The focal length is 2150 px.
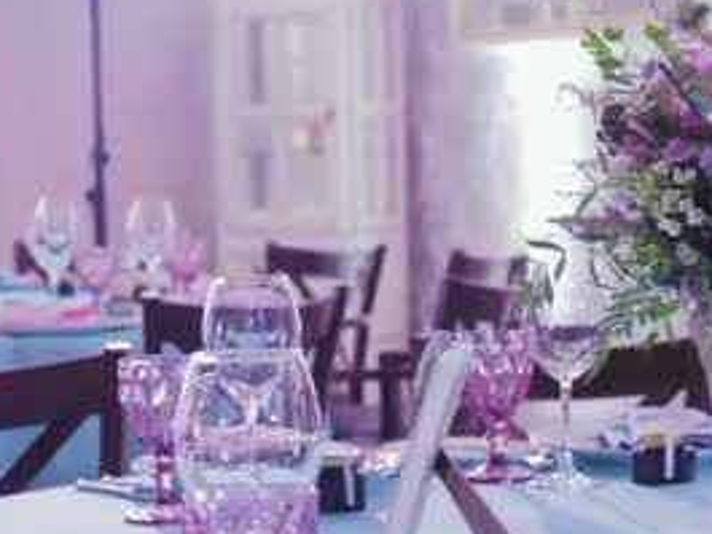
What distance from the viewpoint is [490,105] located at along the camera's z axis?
7.19 meters

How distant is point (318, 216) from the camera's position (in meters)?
7.38

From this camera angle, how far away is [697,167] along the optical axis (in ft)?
5.33

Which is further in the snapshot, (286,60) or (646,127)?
(286,60)

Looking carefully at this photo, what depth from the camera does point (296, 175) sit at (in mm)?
7438

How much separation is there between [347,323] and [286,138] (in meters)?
1.54

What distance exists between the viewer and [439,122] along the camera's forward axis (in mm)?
7455

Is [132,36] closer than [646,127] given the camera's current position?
No

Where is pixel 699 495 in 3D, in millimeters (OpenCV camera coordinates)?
(348, 231, 2154)

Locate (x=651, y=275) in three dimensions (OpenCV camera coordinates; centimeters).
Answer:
(24, 1, 170)

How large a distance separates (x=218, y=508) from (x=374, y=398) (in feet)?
19.8

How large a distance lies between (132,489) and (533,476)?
1.37 ft

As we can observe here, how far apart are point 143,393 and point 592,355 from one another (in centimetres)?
49

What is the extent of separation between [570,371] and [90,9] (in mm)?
5504

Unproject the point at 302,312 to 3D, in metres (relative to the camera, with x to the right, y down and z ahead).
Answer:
(-0.09, 0.07, 3.47)

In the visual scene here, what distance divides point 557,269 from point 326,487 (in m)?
0.37

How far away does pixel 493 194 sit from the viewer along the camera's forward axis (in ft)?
23.7

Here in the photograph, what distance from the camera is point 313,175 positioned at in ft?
24.3

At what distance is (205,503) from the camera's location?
132 cm

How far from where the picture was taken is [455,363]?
1614mm

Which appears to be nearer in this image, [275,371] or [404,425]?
[275,371]

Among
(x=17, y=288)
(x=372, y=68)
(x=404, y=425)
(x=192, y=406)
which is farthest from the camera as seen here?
(x=372, y=68)

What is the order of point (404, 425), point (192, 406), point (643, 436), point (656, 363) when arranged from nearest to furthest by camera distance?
1. point (192, 406)
2. point (643, 436)
3. point (656, 363)
4. point (404, 425)
